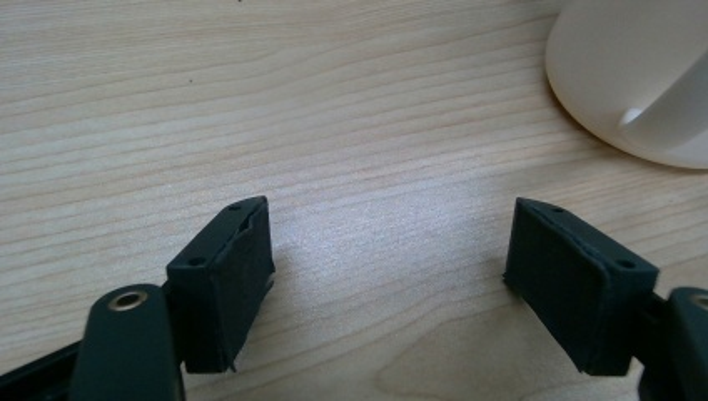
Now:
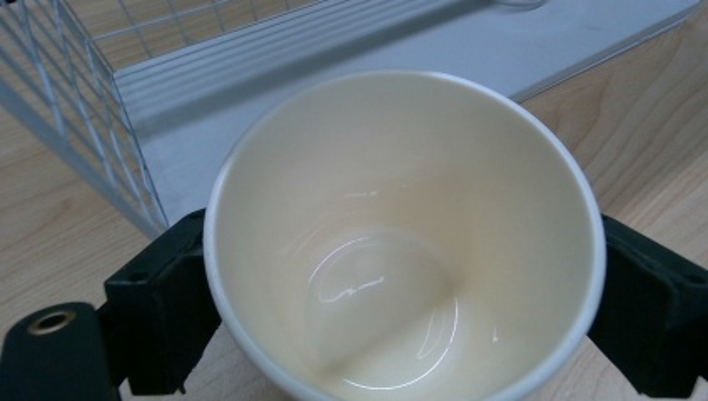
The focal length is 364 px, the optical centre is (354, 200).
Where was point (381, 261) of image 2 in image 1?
out of view
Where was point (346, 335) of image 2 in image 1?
out of view
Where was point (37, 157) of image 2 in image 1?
out of view
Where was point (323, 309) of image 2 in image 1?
out of view
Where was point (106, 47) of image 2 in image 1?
out of view
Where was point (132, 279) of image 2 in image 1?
on the gripper
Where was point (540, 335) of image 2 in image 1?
out of view
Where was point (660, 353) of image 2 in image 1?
on the gripper
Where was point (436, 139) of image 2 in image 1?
out of view
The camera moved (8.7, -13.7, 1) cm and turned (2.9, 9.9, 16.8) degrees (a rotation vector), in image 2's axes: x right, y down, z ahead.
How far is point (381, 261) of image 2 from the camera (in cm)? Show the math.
Same point in image 1: out of view, so can't triangulate
Estimated depth: about 12.1 cm
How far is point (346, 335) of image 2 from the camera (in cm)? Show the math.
Same point in image 1: out of view, so can't triangulate
Estimated depth: about 10.8 cm
